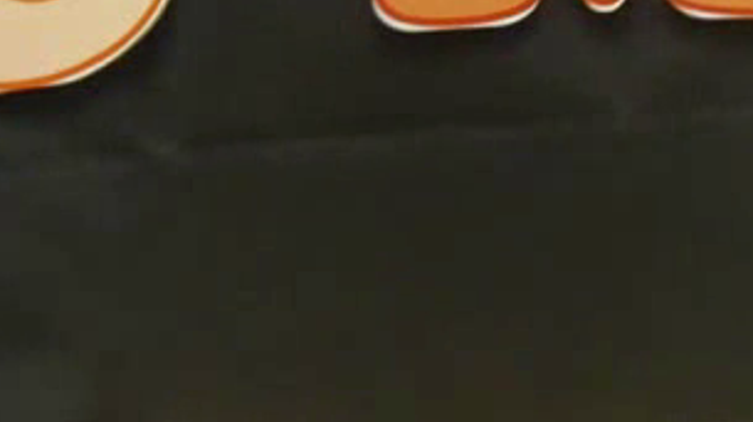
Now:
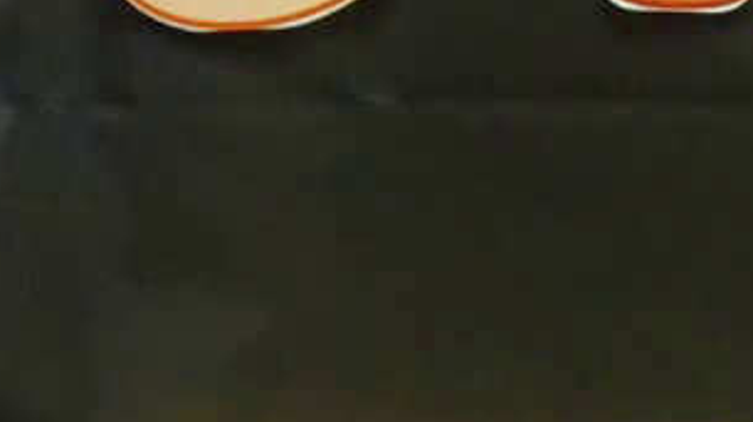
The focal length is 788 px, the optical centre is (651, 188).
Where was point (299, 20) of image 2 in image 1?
[80, 73]
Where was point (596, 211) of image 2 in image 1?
[392, 248]
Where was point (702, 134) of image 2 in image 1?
[495, 158]
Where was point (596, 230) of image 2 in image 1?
[395, 269]
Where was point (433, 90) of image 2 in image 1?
[211, 134]
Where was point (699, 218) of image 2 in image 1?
[504, 247]
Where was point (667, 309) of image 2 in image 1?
[484, 347]
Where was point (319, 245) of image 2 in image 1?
[122, 304]
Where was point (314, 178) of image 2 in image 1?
[109, 236]
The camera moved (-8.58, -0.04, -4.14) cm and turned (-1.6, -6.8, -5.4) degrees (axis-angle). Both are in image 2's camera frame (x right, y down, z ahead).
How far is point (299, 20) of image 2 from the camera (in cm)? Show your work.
Same point in image 1: (80, 73)
Lens distortion: too large to triangulate
Estimated depth ≈ 56.6 cm
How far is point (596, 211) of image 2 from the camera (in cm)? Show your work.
Same point in image 1: (392, 248)
Lens distortion: too large to triangulate
Estimated depth ≈ 63.7 cm
